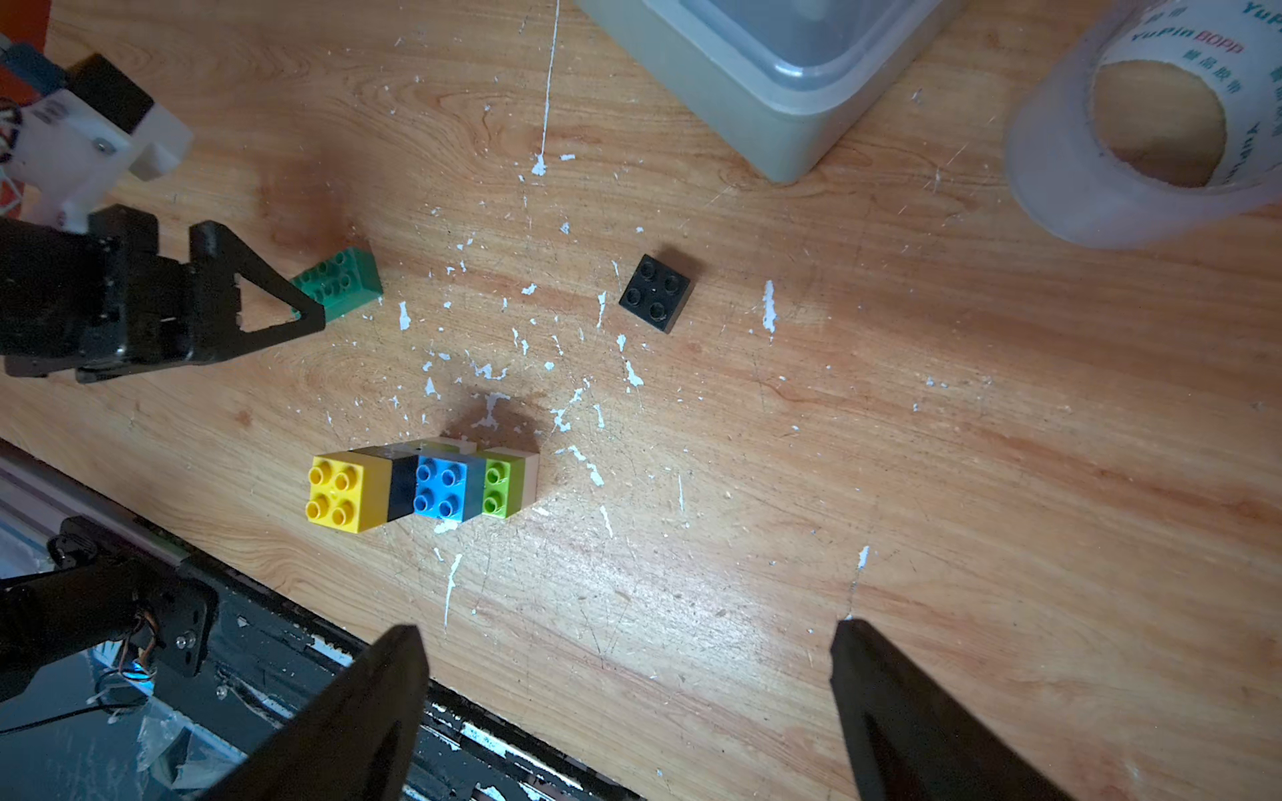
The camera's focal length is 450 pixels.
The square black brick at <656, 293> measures 3 cm across.
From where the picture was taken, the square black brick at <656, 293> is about 26 cm away.
